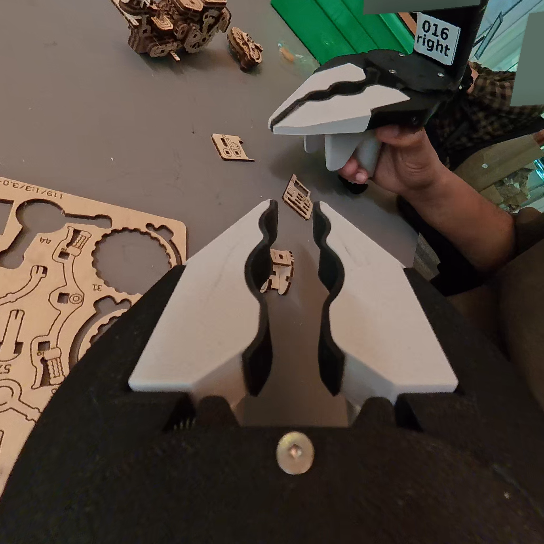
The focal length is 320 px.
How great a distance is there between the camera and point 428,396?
0.063 m

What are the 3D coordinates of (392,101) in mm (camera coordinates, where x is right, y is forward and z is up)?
(83, 200, 118)

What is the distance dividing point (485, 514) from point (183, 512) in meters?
0.042

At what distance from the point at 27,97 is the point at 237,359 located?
17.3 centimetres

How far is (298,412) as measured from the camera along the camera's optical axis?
180 mm

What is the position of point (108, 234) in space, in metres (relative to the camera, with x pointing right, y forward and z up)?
(-0.074, 0.153, 0.019)

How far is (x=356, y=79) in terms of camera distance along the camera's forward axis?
0.213 metres

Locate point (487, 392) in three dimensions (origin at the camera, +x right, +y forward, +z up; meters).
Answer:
(0.043, 0.062, -0.023)

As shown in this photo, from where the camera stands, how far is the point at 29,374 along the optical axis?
0.120 metres

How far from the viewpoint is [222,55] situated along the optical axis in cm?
28.3

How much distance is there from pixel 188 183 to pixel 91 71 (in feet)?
0.278

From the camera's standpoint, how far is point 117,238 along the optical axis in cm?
15.8

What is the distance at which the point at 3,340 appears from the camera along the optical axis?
11.9cm

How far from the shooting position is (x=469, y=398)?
0.203ft

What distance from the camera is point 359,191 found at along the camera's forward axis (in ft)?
1.093

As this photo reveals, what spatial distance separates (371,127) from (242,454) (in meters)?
0.208
